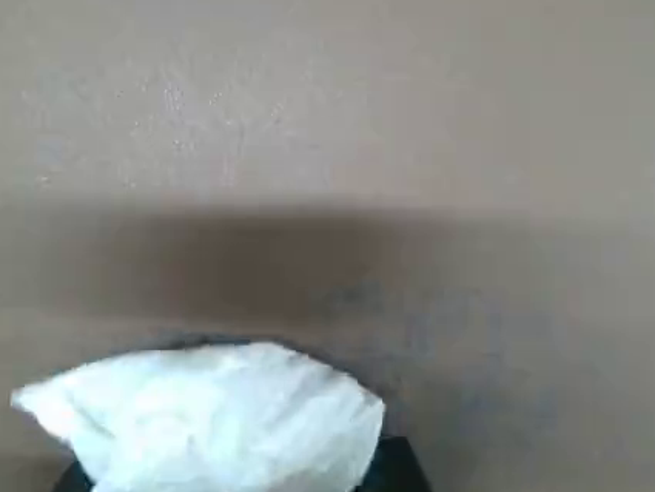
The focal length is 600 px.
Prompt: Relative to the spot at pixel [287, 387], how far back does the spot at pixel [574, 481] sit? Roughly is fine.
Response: 3 cm

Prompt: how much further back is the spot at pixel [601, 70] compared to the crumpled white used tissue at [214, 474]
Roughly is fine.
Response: 3 cm

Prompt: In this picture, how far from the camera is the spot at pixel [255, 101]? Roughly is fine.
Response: 14 cm

